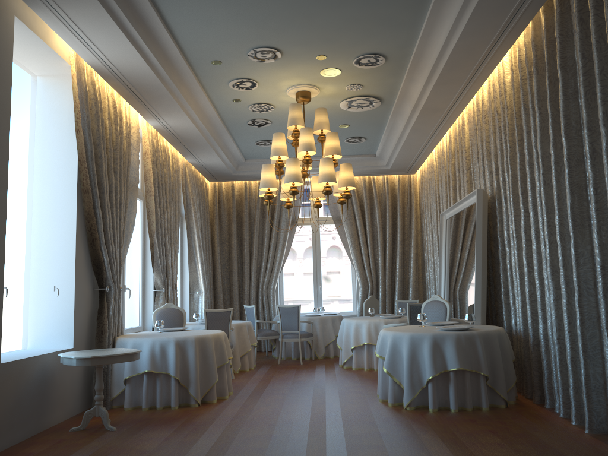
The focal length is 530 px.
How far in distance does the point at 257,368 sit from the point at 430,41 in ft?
20.2

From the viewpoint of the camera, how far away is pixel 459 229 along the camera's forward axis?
817 centimetres

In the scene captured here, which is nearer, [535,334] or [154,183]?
[535,334]

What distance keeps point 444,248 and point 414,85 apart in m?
2.96

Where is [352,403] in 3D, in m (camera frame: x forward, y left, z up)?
(6.21, -0.58, -2.07)

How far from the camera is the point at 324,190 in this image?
7101mm

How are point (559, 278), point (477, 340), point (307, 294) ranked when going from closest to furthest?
point (559, 278) → point (477, 340) → point (307, 294)

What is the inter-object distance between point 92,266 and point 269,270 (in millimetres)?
6061

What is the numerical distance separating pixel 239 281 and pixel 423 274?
4377 mm

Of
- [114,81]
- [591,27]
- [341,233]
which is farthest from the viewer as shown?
[341,233]

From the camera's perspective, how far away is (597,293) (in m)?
4.75

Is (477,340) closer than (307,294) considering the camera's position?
Yes

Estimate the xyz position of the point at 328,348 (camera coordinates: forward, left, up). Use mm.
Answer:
(10713, -501, -2446)

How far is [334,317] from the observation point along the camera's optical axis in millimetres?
10894

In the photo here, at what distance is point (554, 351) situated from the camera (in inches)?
217

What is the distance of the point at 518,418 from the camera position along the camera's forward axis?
526cm

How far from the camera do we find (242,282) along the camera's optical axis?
12627 mm

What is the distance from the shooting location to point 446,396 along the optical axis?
577 centimetres

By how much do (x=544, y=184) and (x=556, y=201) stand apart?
0.37 metres

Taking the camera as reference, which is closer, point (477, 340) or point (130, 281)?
point (477, 340)

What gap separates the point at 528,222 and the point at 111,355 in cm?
477

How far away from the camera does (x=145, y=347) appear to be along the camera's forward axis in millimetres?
6289

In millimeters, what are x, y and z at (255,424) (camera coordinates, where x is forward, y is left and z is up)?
(5326, 489, -1991)
